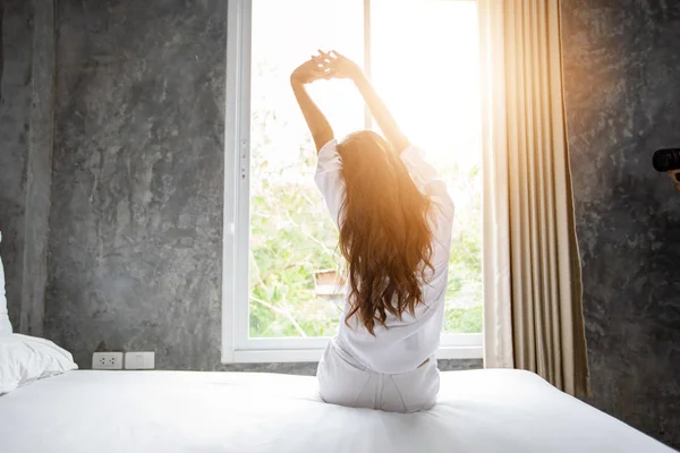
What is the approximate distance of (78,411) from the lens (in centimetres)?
136

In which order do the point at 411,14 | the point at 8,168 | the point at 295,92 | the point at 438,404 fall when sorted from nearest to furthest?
the point at 438,404, the point at 295,92, the point at 8,168, the point at 411,14

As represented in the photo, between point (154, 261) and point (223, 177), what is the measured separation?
51 cm

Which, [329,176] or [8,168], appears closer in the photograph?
[329,176]

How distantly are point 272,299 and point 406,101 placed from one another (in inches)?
48.4

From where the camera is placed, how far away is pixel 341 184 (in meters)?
1.58

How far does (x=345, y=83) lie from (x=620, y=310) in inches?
70.2

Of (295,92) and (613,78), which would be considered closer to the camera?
(295,92)

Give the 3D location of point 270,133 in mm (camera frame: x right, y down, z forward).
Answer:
(-356, -478, 2680)

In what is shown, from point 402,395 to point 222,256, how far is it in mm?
1340

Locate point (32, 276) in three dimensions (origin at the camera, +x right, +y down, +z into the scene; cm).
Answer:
(-139, 23, 236)

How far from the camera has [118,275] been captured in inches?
97.6

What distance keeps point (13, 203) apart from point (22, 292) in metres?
0.40

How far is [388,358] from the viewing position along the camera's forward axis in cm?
144

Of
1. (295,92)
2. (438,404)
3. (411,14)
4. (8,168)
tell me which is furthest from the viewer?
(411,14)

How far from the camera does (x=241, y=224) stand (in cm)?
258

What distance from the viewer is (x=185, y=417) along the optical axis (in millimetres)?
1329

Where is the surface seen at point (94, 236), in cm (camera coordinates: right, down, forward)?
(-116, 5, 249)

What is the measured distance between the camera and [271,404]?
1.47 m

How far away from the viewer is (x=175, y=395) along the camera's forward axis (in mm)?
1547

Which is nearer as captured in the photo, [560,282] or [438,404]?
[438,404]

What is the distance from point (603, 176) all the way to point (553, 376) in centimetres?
102

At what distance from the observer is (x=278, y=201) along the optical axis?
2660mm
